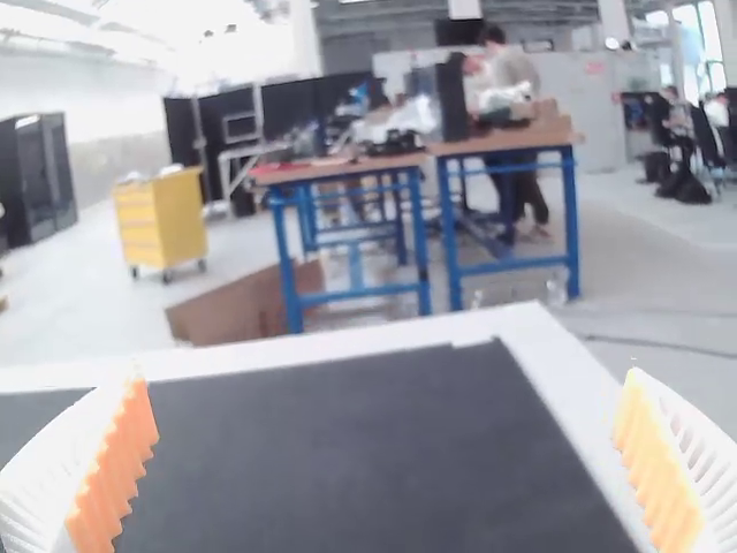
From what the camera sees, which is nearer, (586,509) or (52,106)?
(586,509)

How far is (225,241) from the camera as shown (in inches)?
224.98

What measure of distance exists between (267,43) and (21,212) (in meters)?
3.734

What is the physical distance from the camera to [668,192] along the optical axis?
6289 mm

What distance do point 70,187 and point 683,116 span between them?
7.444 metres

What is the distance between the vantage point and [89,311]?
4065mm

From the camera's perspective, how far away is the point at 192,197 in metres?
4.495

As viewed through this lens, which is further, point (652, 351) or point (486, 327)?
point (652, 351)

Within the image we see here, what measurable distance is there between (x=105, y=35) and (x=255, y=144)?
107.16 inches

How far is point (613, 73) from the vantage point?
22.846 feet

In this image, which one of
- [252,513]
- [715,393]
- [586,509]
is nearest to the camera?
[586,509]

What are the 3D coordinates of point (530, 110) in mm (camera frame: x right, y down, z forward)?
(758, -893, 2958)

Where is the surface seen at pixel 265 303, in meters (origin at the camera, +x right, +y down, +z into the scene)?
(-0.556, 0.067, 3.139)

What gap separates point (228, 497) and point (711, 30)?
764.8 centimetres

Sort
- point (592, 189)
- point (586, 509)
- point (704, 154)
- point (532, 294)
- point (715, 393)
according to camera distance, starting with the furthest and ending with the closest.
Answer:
point (592, 189), point (704, 154), point (532, 294), point (715, 393), point (586, 509)

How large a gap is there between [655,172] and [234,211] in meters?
4.975

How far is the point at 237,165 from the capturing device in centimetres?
676.4

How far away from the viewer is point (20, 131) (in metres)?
6.037

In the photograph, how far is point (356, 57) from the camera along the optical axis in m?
7.458

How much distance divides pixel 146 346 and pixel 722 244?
4.148 m

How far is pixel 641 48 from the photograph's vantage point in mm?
6853

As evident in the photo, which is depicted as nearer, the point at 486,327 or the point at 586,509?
the point at 586,509

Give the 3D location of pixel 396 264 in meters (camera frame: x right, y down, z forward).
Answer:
(0.131, -0.174, 4.291)
